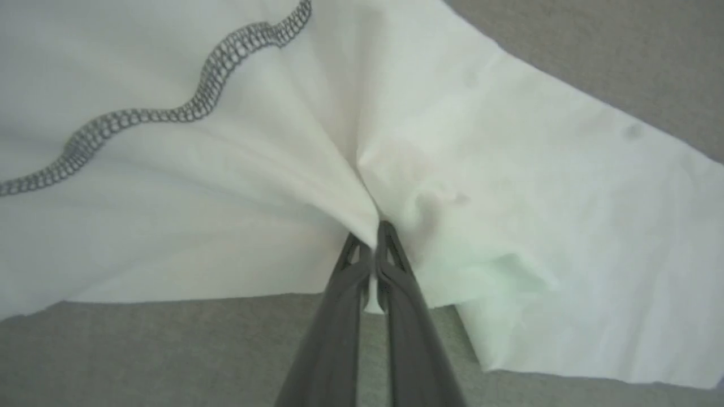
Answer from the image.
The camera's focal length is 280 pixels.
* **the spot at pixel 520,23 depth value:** 118mm.
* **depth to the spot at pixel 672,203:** 137mm.
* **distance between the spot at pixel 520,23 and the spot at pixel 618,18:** 60mm.
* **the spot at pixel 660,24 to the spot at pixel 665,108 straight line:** 48mm.
